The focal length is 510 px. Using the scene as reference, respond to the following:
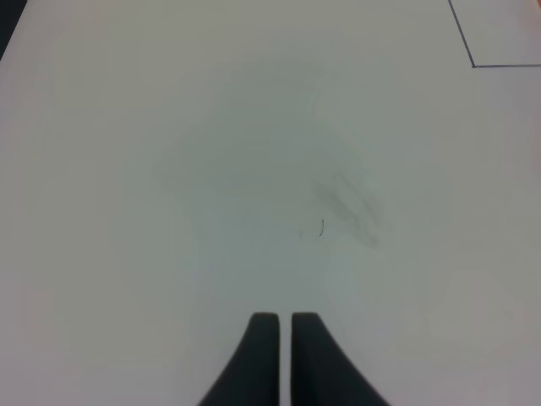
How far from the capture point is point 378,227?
0.377 m

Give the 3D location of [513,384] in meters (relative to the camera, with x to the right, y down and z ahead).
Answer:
(0.148, 0.111, 0.314)

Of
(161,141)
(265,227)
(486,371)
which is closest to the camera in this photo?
(486,371)

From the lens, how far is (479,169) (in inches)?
15.89

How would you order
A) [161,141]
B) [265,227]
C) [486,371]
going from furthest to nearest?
[161,141], [265,227], [486,371]

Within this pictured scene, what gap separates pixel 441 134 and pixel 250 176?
0.530 feet

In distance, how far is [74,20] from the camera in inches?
20.58

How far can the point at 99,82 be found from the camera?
1.543 ft

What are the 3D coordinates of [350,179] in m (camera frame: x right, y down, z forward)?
(0.063, -0.016, 0.402)

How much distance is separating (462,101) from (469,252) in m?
0.148

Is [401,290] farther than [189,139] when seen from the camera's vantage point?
No

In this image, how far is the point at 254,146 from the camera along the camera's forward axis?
1.389 feet

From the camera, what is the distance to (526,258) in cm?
36.0

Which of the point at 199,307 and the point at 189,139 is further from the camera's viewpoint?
the point at 189,139

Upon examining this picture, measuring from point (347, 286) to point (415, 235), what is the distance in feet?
0.213

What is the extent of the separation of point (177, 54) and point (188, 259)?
0.723 feet

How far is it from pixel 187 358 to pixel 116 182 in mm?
155

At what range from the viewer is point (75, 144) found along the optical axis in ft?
1.406

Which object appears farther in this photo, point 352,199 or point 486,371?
point 352,199

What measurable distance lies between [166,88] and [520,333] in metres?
0.340

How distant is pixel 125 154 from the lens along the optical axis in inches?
16.61

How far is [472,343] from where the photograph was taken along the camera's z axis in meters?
0.328

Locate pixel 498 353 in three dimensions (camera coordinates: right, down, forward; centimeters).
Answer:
(14.3, 9.6, 32.4)
